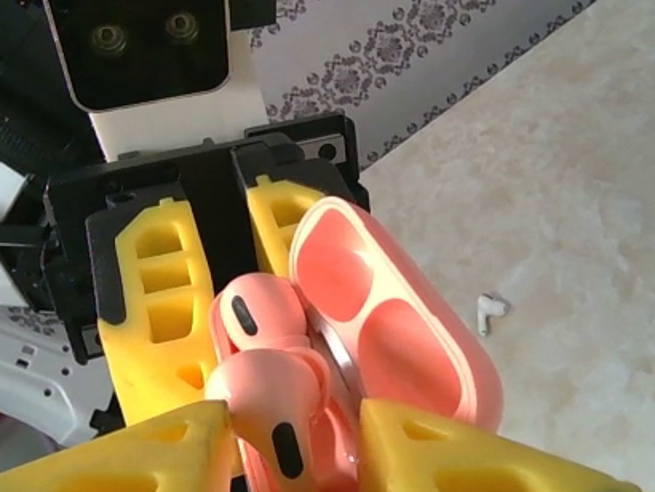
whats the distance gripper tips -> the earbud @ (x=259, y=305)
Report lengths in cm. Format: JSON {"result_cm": 2.8}
